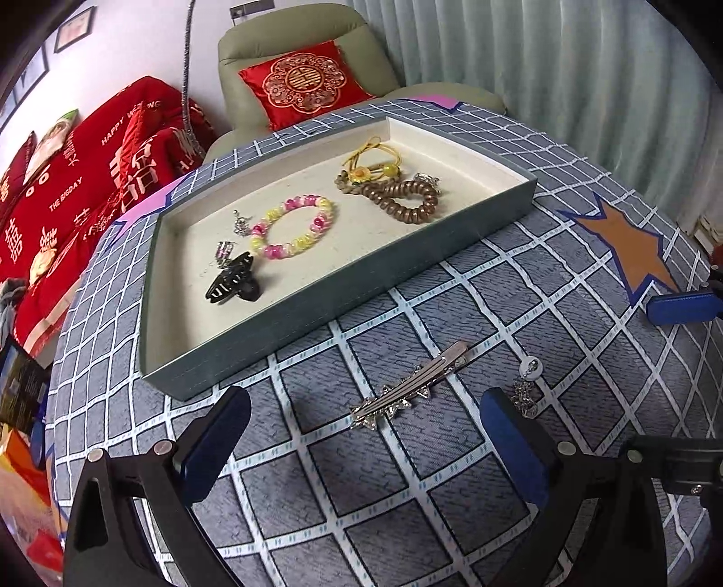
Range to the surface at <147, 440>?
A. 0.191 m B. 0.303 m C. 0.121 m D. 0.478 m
C
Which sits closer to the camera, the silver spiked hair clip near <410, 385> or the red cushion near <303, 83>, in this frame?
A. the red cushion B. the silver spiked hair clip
B
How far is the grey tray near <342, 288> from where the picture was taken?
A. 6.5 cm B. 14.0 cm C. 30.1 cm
B
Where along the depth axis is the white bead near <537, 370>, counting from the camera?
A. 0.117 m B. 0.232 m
A
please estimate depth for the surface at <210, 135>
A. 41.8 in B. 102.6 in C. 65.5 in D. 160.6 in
A
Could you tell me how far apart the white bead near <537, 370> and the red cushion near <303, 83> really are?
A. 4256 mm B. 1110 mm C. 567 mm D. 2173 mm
B
